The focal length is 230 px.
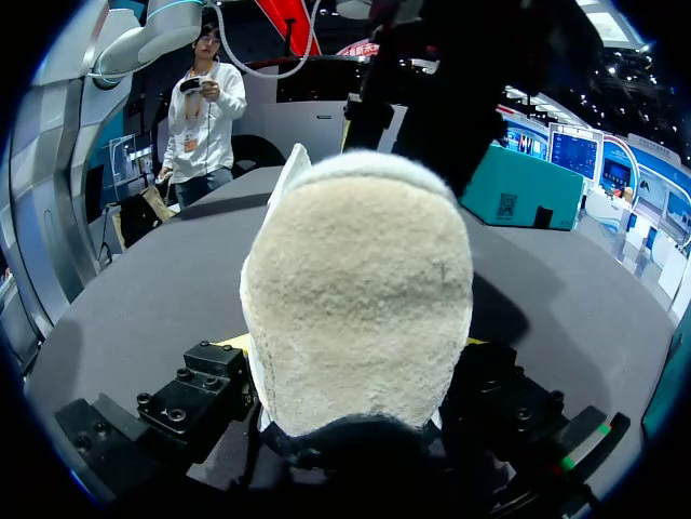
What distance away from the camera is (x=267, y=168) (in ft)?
2.756

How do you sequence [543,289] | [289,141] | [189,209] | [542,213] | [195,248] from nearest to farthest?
[543,289]
[195,248]
[542,213]
[189,209]
[289,141]

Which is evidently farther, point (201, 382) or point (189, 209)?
point (189, 209)

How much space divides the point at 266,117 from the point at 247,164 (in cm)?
58.5

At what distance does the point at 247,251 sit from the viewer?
0.258 meters

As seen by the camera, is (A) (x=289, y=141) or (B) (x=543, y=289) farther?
(A) (x=289, y=141)

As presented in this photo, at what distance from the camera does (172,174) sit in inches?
39.01

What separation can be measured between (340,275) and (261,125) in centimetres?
271.3

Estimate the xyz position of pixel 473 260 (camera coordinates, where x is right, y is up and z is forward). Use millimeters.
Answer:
(149, -13, 249)

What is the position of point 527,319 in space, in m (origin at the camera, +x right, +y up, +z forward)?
(0.160, -0.064, 0.154)

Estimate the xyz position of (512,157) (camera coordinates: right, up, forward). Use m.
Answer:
(0.269, 0.152, 0.288)

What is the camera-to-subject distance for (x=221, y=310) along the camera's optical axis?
16.7cm

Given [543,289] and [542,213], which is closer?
[543,289]

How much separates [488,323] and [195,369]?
19.7 cm

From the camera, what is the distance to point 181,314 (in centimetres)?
15.6

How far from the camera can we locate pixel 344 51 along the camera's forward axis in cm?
203.1

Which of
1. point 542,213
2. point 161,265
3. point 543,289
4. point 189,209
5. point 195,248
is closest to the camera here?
point 543,289

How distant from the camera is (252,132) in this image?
2181mm

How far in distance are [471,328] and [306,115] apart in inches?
101.20

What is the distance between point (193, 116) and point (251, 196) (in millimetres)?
980

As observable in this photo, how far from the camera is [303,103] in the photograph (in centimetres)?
209.6

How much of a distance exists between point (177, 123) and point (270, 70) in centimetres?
176.3

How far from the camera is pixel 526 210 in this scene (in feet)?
1.091
